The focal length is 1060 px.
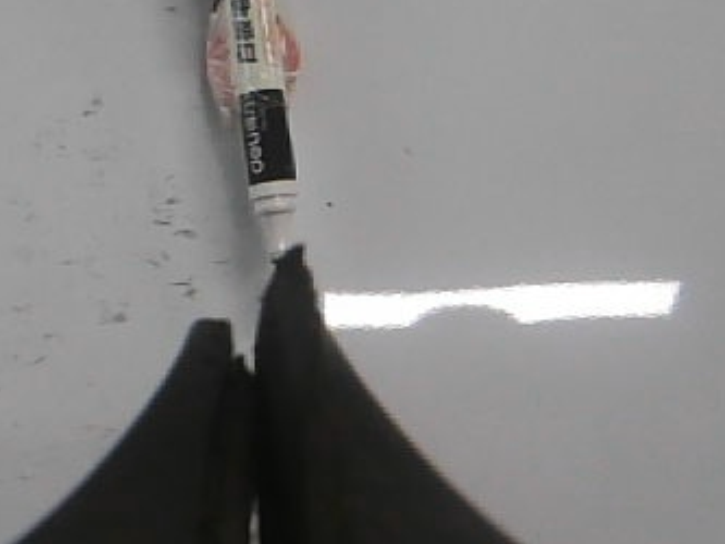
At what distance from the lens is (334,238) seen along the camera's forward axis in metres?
0.338

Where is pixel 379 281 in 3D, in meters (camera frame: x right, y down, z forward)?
(0.005, 0.003, 0.339)

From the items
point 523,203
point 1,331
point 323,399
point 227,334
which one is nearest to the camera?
point 323,399

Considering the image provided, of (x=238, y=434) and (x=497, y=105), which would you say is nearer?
(x=238, y=434)

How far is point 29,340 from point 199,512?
0.853 ft

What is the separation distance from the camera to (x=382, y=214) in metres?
0.340

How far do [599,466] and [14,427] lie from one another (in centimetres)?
17.7

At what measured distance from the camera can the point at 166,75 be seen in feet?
1.103

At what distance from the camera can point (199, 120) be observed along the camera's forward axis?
336 millimetres

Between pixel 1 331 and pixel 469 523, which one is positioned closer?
pixel 469 523

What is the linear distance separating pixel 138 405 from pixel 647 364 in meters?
0.157

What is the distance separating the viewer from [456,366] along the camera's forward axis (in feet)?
1.112

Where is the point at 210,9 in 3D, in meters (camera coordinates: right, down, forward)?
(-0.049, -0.085, 0.340)

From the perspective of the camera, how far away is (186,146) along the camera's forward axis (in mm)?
335

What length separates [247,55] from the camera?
1.030 ft

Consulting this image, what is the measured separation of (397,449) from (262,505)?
0.077ft

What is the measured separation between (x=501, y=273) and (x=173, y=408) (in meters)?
0.248

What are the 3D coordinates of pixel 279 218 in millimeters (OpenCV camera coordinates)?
(-24, -16, 315)

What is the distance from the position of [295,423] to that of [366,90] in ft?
0.825

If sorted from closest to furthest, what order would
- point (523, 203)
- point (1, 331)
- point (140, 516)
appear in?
1. point (140, 516)
2. point (1, 331)
3. point (523, 203)

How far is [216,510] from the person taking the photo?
0.274 ft

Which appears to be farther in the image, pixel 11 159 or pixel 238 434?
pixel 11 159

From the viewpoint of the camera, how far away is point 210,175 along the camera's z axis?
0.335 m
